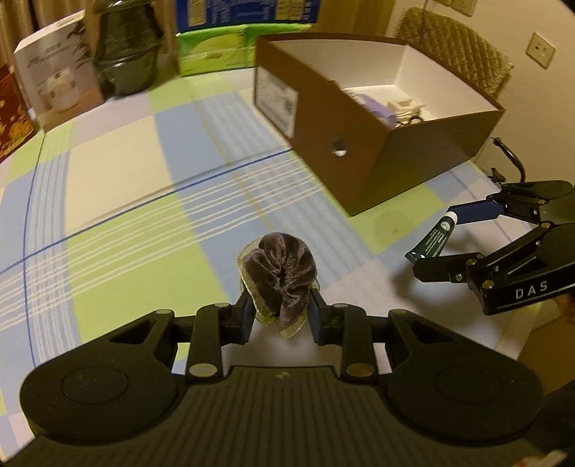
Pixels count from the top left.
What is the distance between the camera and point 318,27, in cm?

roughly 65.4 cm

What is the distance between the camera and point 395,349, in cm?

roughly 7.8 cm

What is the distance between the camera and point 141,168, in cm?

roughly 29.6 cm

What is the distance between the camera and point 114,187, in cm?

roughly 27.6 cm

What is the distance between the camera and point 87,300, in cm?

roughly 20.1 cm

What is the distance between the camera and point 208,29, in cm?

roughly 36.8 cm

